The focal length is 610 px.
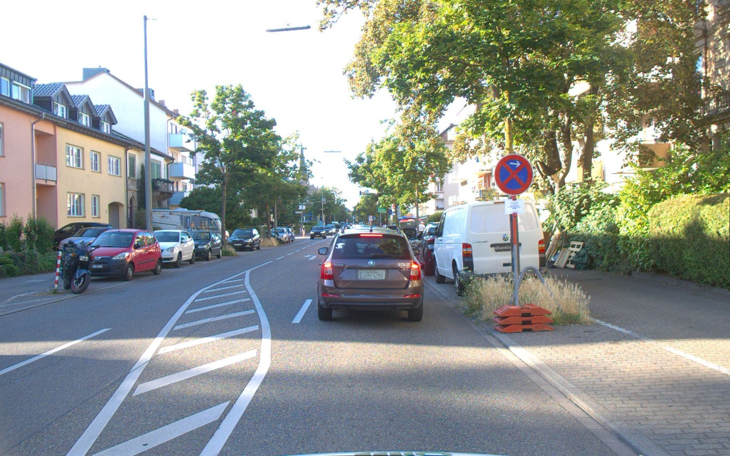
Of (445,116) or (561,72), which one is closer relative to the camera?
(561,72)

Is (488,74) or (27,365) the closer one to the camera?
(27,365)

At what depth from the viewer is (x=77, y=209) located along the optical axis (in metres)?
40.8

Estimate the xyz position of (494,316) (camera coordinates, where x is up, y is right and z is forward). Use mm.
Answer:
(-1419, 1990, 9872)

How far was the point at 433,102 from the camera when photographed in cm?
1251

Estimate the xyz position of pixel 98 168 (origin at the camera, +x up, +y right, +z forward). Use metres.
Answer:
(3.82, -19.70, 44.33)

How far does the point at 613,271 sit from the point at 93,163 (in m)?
37.9

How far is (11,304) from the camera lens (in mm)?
13673

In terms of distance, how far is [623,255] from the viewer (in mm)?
16323

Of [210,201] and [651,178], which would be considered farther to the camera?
[210,201]

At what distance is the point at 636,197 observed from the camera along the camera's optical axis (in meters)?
14.9

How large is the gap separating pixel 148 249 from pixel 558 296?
48.9 ft

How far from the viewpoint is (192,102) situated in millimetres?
34056

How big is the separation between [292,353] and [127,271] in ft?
42.7

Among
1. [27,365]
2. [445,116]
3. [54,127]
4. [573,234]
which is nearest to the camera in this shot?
[27,365]

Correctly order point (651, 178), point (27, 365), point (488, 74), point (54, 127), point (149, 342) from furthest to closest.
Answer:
1. point (54, 127)
2. point (651, 178)
3. point (488, 74)
4. point (149, 342)
5. point (27, 365)

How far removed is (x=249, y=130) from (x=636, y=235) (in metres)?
24.5

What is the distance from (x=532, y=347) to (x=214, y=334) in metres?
4.40

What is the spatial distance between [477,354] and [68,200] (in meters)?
38.4

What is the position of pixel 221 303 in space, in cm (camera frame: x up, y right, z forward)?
(-152, -302, 1244)

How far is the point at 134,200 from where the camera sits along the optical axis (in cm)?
5129

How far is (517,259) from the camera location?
10.9 meters

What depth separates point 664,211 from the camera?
1352 cm
